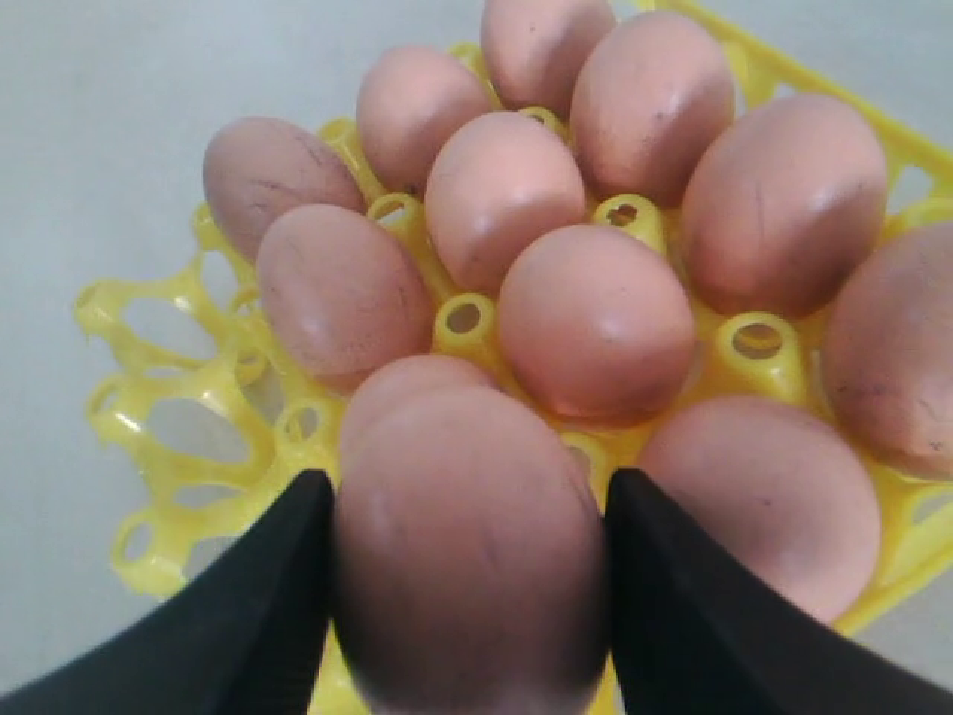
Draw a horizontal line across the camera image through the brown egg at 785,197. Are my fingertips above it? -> No.
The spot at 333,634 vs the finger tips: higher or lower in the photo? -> Lower.
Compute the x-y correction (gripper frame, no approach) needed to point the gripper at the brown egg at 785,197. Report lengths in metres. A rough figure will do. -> Right 0.06 metres, up 0.05 metres.
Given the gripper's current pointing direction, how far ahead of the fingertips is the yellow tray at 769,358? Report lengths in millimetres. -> 28 millimetres.
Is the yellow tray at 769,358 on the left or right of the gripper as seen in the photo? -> Right.
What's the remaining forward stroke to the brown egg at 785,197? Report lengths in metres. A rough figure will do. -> 0.04 metres.
